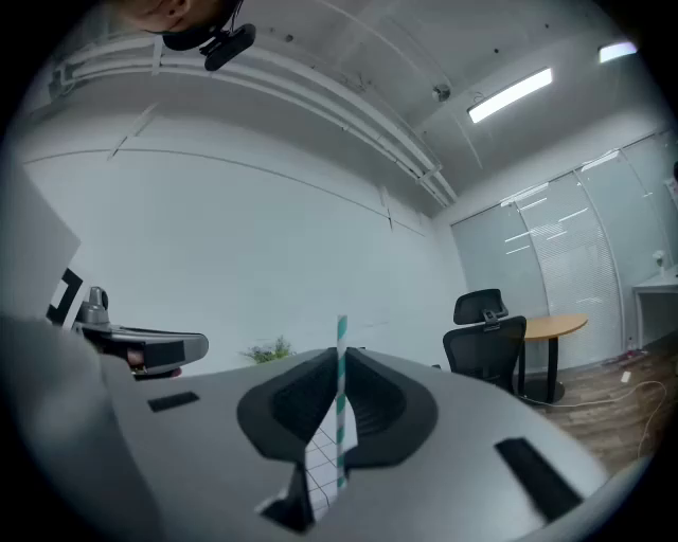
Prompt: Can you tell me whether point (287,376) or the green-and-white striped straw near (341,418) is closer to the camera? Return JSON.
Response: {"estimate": "point (287,376)"}

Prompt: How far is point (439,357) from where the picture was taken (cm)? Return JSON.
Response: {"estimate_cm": 164.5}

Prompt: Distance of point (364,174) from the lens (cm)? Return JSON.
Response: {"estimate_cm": 180.5}

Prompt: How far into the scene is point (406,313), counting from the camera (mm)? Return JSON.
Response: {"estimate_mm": 1468}

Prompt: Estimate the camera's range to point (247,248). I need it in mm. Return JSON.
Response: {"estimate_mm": 823}

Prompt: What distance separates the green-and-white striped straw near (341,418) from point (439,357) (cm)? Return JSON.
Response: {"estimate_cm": 218.8}

